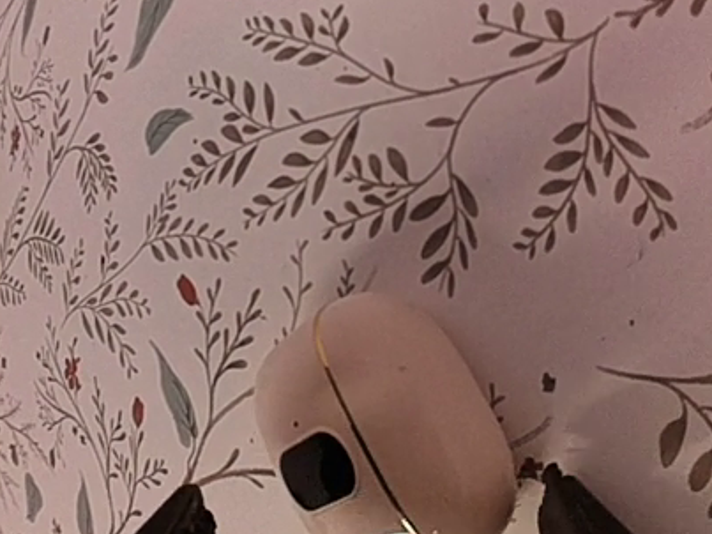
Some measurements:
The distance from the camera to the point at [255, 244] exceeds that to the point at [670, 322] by 5.6 cm.
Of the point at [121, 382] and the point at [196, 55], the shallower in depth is the point at [196, 55].
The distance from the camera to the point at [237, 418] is 15.1 cm.
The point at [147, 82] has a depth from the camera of 17.2 cm.
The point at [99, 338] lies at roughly 19.4 cm from the camera.
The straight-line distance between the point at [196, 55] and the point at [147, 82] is 2.5 cm.
